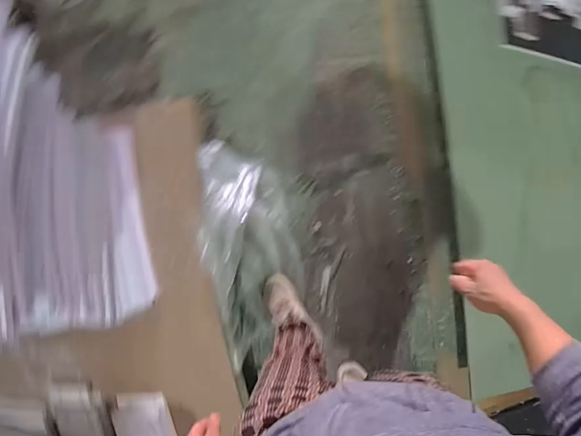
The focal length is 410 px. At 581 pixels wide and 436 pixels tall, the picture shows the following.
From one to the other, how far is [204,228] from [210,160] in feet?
0.563

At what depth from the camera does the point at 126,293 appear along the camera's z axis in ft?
3.038

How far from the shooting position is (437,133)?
113.4cm

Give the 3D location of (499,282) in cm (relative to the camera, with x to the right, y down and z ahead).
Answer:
(26.2, 8.4, 47.1)

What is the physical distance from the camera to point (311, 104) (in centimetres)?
119.9

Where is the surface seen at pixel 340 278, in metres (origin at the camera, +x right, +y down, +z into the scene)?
(0.140, 0.172, 1.165)

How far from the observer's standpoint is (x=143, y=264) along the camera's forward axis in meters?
0.965

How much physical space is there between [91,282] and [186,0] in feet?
3.094

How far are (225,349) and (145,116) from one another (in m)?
0.642

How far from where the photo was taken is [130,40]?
3.902ft

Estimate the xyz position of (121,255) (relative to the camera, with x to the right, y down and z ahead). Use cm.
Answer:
(-41.1, 8.6, 92.7)

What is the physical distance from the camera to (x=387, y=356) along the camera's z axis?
3.689 feet

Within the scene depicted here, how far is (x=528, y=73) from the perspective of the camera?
3.086 ft

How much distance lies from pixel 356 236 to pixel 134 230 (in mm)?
612

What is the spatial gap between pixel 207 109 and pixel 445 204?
0.738m

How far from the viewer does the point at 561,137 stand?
921 mm

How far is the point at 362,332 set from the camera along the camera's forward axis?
1.145m

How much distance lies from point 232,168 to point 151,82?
432 mm
